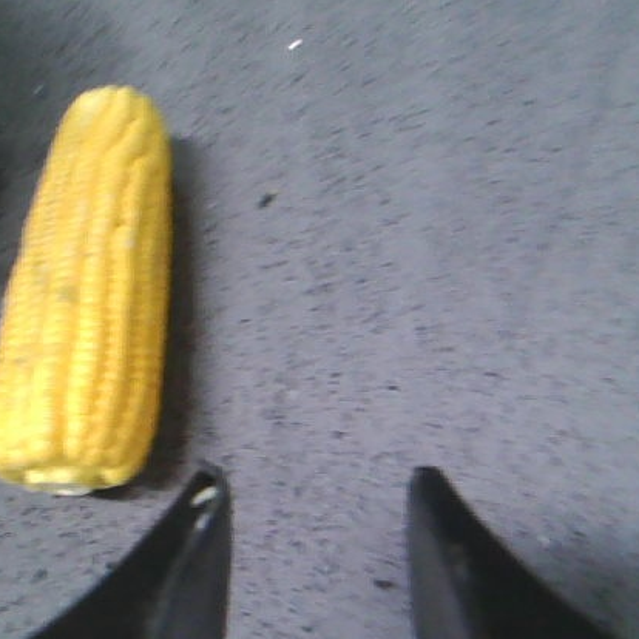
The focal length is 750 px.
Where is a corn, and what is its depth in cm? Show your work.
Location: (70, 411)
Edges: (11, 276), (167, 304)
Size in the image = √((167 − 11)² + (304 − 276)²) = 158 px
Real size ≈ 4.9 cm
Depth = focal length × real size / size in the image = 750 × 4.9 / 158 = 23.3 cm
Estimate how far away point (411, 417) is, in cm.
25.9
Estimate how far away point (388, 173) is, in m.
0.313
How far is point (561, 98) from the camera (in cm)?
33.4
